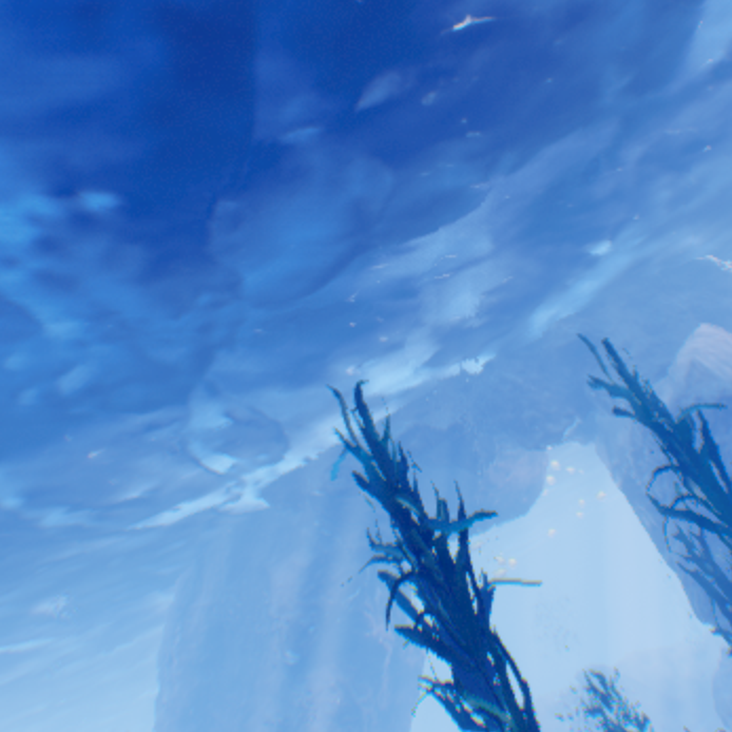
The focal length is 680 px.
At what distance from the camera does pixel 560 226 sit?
13.7 meters

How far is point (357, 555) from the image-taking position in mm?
22132

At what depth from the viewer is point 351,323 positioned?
14282 mm

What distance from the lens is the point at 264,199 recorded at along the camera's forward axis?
32.1 ft

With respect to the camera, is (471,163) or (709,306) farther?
(709,306)

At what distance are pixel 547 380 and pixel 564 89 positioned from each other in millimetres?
10330

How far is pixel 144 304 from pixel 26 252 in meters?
2.22

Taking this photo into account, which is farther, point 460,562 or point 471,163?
point 471,163

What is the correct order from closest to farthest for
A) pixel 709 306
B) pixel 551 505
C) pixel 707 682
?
pixel 709 306 < pixel 707 682 < pixel 551 505

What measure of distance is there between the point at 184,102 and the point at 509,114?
4884mm

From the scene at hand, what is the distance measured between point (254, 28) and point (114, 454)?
1112 centimetres

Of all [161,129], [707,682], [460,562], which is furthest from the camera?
[707,682]

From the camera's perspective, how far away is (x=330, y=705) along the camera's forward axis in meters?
22.5

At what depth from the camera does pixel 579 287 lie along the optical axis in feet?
55.8

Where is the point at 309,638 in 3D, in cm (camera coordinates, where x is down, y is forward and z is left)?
(781, 2198, 153)

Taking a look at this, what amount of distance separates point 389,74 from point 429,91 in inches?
30.3

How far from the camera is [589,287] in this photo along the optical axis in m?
17.3

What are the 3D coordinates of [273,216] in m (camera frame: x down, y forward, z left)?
(-2.33, 10.21, 1.38)

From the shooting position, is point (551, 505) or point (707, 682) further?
point (551, 505)

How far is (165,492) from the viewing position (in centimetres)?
1914

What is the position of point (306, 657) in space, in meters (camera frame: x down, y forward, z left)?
(8.50, 22.44, 1.61)

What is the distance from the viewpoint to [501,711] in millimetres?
5079

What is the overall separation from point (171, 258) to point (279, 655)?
1623 centimetres
